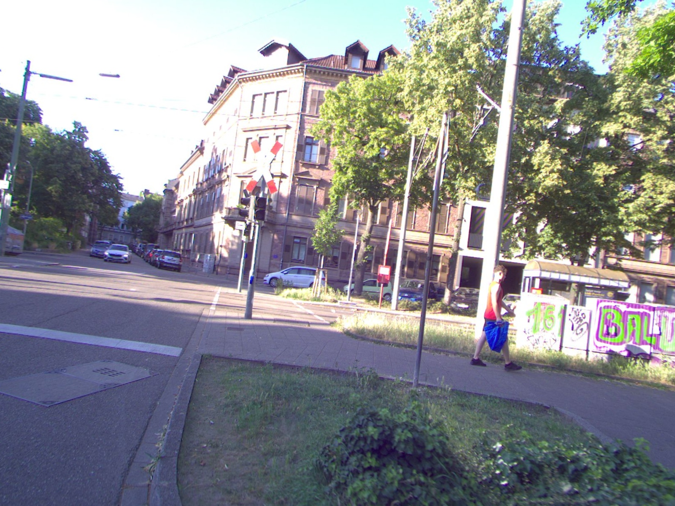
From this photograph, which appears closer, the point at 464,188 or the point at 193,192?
the point at 464,188

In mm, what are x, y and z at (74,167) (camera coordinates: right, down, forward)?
(-27394, -8617, 42662)

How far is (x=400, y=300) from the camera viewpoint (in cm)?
2081

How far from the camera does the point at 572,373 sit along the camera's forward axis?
8163 millimetres

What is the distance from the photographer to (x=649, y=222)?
702 inches

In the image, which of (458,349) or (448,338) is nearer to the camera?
(458,349)

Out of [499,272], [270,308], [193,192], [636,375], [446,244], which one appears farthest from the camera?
[193,192]

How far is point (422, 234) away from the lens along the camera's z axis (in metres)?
33.3

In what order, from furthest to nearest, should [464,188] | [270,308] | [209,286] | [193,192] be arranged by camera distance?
[193,192] > [209,286] > [464,188] > [270,308]

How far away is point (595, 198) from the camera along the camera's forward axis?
18100mm

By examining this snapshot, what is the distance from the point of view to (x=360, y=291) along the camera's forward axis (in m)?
24.1

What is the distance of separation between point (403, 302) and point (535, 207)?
853 cm

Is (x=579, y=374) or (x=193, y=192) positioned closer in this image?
(x=579, y=374)

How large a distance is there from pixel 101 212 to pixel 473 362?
53155 millimetres

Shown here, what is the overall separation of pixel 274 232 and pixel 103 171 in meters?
28.2

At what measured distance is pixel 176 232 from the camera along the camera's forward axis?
2344 inches

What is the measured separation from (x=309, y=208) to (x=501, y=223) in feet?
80.4

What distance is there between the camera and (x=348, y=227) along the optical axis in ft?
108

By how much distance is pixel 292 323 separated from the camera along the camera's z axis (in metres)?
9.95

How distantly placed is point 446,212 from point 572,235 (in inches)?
567

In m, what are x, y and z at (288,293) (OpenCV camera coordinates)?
(-2.32, 1.84, 19.35)

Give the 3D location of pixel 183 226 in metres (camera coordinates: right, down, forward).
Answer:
(-20.53, -3.40, 54.80)

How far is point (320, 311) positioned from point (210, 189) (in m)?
32.1
